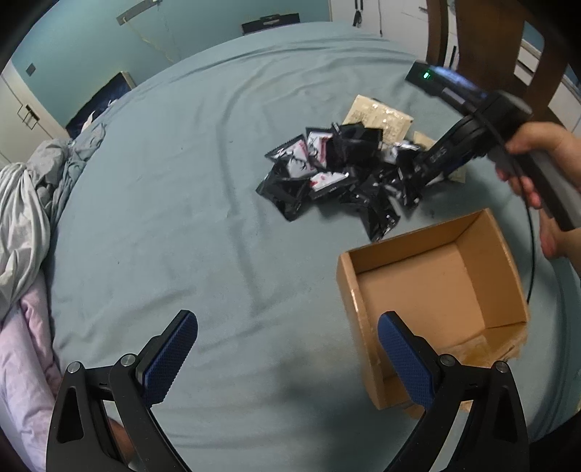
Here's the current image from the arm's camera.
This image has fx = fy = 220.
Prompt: Which is farther from the spot the photo was taken from, the blue-green bed sheet seen at column 181, row 217 or the spot at pixel column 137, row 86? Use a full sentence.
Response: From the camera's viewpoint, the farther of the blue-green bed sheet seen at column 181, row 217 and the spot at pixel column 137, row 86 is the spot at pixel column 137, row 86.

Prompt: Please report the distance between the lens and the open cardboard box seen at column 417, row 239. Round it. Use a full sentence.
Response: The camera's distance to the open cardboard box seen at column 417, row 239 comes out to 19 centimetres.

Prompt: I want to know how far the spot at pixel column 379, row 164 is from the camera. Round it. Use a full sentence.
Response: Looking through the camera, the spot at pixel column 379, row 164 is about 24 centimetres away.

Prompt: Measure how much further back the spot at pixel column 261, row 65 is relative to the spot at pixel column 129, row 295. Round it. Use a full sentence.
Response: With the spot at pixel column 129, row 295 set to zero depth, the spot at pixel column 261, row 65 sits at 16 centimetres.

